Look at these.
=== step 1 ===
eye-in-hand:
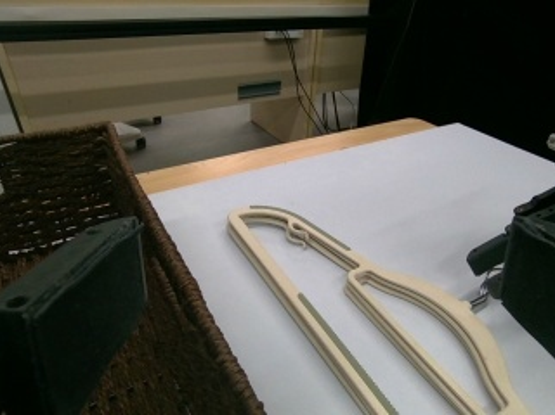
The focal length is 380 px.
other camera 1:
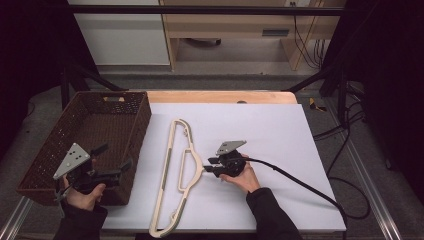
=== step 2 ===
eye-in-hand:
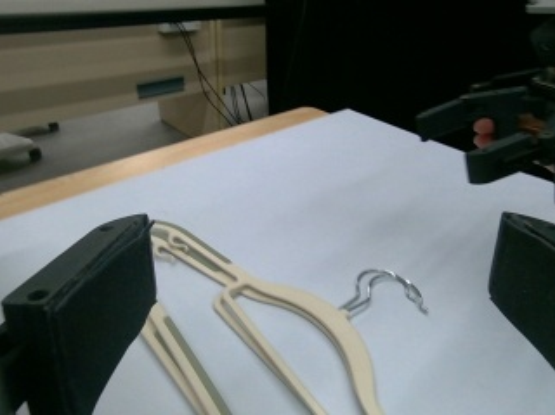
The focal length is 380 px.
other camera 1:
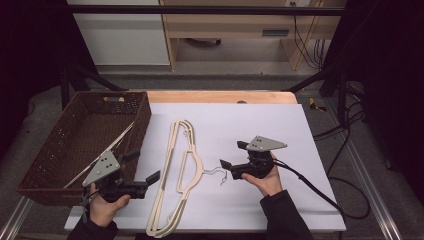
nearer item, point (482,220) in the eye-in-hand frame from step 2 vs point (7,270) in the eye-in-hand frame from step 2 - point (7,270) in the eye-in-hand frame from step 2
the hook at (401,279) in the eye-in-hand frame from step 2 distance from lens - 34.8cm
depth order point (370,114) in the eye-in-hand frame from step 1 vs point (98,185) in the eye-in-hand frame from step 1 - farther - point (370,114) in the eye-in-hand frame from step 1
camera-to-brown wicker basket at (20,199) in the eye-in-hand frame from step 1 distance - 32.7cm
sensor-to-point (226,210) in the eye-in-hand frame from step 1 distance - 43.8cm
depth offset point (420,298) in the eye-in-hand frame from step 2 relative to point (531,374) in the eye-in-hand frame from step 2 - 5.9cm
